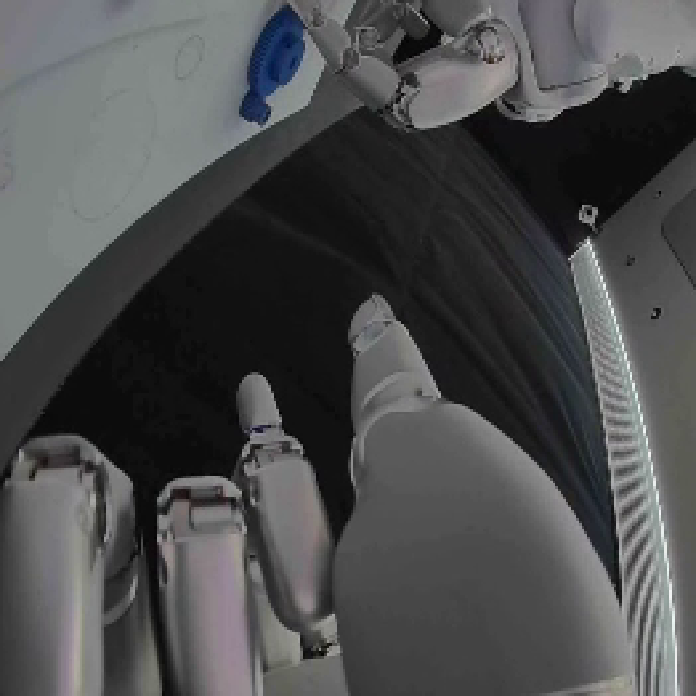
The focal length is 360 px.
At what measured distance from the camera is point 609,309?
6.881 feet

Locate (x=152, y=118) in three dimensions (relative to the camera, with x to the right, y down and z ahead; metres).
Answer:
(-0.115, -0.115, 0.187)

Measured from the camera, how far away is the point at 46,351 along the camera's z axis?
0.696 ft

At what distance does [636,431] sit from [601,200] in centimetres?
165.6

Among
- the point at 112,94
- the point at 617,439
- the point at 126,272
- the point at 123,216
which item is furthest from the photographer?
the point at 617,439

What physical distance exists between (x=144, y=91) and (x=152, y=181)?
0.222ft

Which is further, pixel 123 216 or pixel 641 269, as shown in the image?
pixel 641 269

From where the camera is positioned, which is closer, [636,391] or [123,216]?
[123,216]

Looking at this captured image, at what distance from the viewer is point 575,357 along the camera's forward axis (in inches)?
69.95

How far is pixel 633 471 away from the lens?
143.6 cm

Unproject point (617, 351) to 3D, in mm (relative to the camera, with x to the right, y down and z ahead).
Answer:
(1689, -60, 1886)

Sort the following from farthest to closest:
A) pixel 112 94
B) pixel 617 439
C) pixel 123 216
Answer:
pixel 617 439, pixel 123 216, pixel 112 94

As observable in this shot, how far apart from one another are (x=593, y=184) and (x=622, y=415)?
1.55 meters

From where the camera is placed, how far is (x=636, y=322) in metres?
1.83

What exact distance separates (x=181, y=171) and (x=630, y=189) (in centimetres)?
325.3

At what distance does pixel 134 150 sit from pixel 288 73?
0.476 ft

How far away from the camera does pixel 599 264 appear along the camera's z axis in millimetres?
2376

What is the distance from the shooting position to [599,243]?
2.47m

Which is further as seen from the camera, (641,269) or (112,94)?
(641,269)

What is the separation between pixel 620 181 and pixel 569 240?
587 mm

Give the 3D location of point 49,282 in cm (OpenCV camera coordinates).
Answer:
(-17.1, -3.9, 16.7)

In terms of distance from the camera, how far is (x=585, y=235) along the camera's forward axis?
102.92 inches

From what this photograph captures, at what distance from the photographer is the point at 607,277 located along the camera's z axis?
224.1 centimetres
